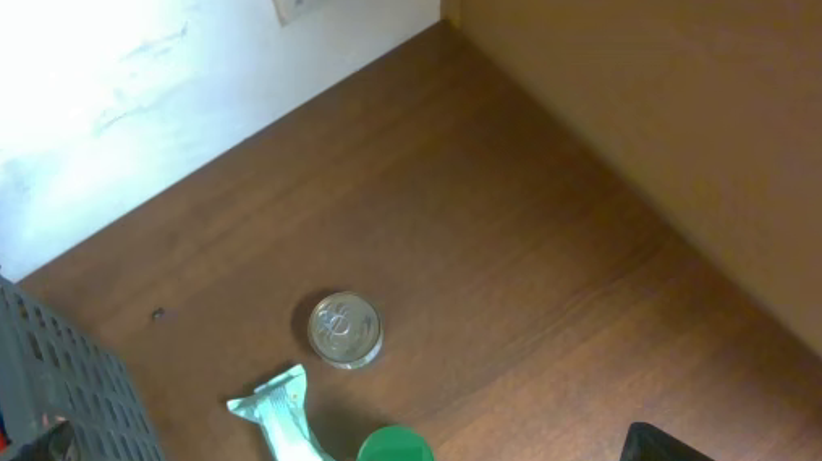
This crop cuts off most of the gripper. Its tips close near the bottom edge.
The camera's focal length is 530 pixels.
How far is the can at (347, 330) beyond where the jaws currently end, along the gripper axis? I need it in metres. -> ~0.385 metres
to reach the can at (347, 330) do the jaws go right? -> No
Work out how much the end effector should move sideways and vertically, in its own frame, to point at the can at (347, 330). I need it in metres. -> 0.010 metres to the left and 0.220 metres down
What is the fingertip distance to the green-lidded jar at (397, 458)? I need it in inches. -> ~14.4 inches
